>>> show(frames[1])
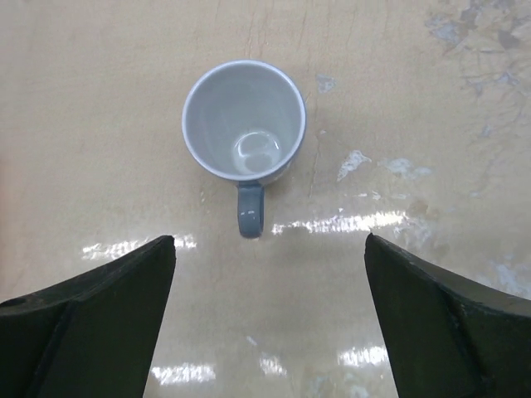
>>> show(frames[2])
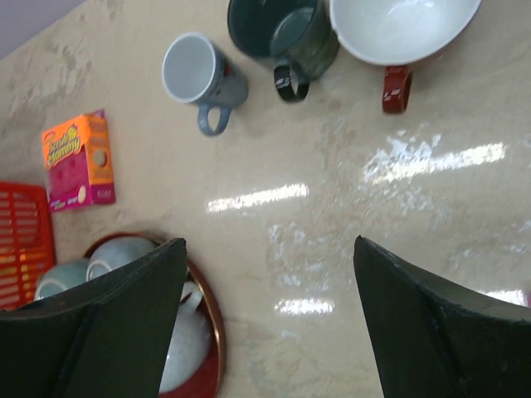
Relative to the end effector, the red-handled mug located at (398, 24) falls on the right.
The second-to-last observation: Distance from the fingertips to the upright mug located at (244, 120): 12 centimetres.
